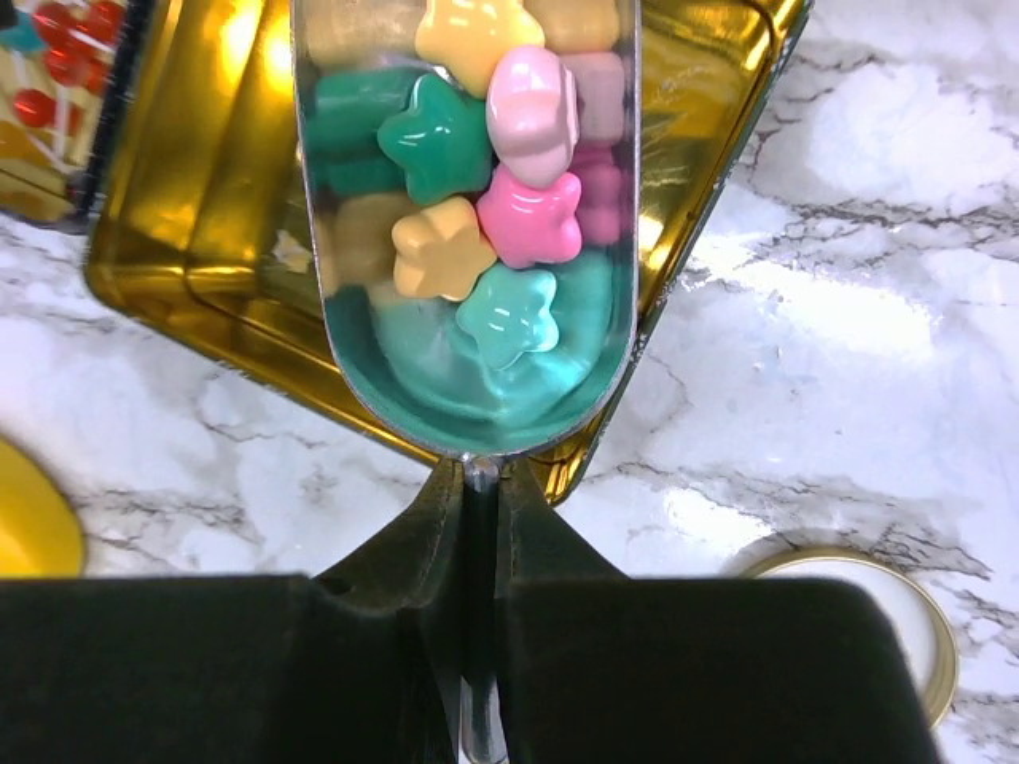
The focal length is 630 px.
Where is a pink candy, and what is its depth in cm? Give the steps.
Pixel: (529, 223)
Edge pixels: (478, 217), (574, 214)
Span in the image = sqrt((574 - 478)**2 + (217 - 214)**2) = 96 px
Actual span ~ 1.8 cm
Depth = focal length * actual span / span in the image = 630 * 1.8 / 96 = 11.8 cm
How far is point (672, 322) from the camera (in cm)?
22.3
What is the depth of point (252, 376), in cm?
19.5
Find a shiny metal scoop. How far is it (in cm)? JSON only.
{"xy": [341, 35], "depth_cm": 10.7}
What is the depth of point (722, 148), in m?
0.205
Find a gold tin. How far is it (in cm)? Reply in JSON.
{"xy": [199, 234], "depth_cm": 21.8}
